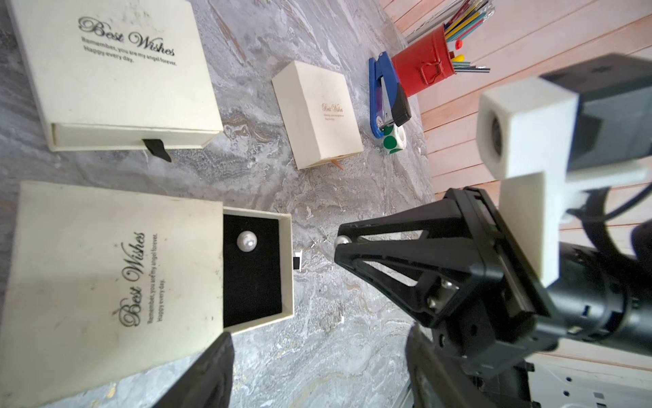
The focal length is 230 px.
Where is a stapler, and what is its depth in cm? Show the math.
Pixel: (388, 98)
Opposite edges: (370, 98), (403, 89)
Size in pixels = √((403 − 370)² + (98 − 89)²) = 34 px
Real size ≈ 5.7 cm
Depth = focal length × real size / size in pixels = 230 × 5.7 / 34 = 38.6 cm
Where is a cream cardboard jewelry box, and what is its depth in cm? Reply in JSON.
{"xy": [123, 262], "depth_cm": 10.3}
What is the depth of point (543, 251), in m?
0.10
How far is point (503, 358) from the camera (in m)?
0.12
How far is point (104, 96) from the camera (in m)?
0.11
